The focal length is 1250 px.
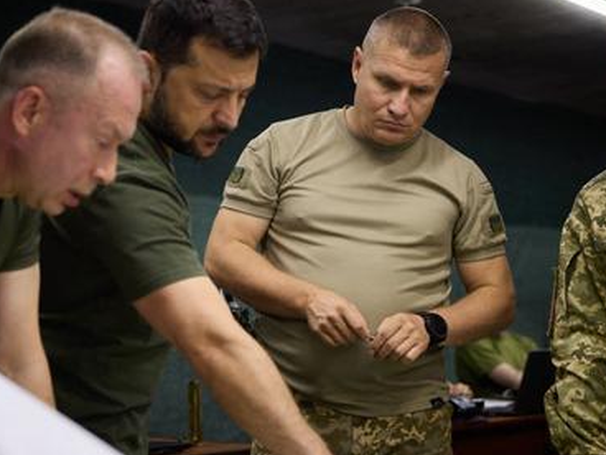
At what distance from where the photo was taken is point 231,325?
1.79 metres

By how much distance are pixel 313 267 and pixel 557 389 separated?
575mm

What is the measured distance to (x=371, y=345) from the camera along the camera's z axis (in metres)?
2.39

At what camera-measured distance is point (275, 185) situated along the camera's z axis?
8.59 feet

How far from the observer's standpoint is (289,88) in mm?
7677

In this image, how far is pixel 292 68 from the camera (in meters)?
7.74

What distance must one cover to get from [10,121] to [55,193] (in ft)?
0.36

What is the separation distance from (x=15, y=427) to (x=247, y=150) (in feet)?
6.07

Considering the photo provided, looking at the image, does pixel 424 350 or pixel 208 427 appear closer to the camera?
pixel 424 350

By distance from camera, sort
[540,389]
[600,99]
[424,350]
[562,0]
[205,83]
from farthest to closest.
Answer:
[600,99], [562,0], [540,389], [424,350], [205,83]

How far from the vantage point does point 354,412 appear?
8.22 feet

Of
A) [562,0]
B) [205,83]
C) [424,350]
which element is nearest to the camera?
[205,83]

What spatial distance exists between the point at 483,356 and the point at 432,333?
431cm

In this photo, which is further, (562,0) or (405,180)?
(562,0)

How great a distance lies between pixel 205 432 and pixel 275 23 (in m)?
2.36

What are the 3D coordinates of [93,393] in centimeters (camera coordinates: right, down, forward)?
(-33, 26, 193)

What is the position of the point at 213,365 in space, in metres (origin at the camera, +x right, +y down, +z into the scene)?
(-0.13, 0.20, 1.80)

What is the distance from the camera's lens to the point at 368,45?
2.61 metres

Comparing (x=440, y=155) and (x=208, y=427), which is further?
(x=208, y=427)

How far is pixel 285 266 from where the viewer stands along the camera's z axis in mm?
2600

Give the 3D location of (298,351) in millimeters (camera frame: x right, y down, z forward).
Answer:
(-9, 251, 2530)

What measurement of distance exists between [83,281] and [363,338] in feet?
2.30

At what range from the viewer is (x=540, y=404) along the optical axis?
16.8ft
